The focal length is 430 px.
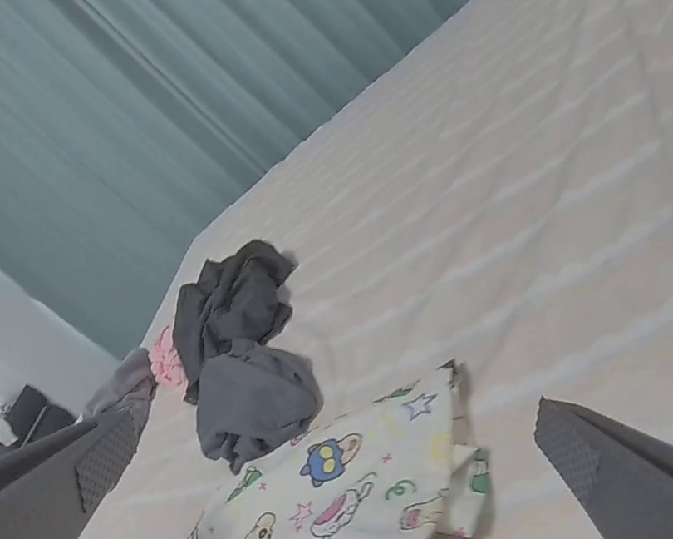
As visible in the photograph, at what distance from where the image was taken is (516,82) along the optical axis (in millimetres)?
594

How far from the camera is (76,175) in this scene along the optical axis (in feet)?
5.86

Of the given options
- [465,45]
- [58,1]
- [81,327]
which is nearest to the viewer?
[465,45]

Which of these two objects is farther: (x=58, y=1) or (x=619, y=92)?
(x=58, y=1)

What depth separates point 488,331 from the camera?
0.37 m

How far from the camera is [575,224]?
0.36m

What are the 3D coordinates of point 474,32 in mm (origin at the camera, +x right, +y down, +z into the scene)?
(327, -542, 880)

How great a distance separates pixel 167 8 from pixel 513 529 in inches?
70.26

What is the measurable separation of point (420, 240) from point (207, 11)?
1.40 metres

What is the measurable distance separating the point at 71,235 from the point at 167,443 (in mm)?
1745

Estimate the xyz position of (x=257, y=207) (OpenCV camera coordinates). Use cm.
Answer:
(-23.7, -18.3, 127.3)

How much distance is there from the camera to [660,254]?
0.28 meters

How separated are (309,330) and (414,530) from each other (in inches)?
14.20

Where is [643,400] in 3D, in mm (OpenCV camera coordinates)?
(183, 84, 226)

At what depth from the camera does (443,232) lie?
0.51 metres

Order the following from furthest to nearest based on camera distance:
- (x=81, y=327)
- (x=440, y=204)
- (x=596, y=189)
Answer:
(x=81, y=327), (x=440, y=204), (x=596, y=189)

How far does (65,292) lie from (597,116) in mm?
2589

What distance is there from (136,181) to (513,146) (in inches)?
68.38

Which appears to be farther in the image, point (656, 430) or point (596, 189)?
point (596, 189)

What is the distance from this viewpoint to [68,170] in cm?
177.1

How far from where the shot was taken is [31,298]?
2250 mm

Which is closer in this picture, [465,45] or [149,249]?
[465,45]

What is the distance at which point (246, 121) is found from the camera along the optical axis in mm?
1665
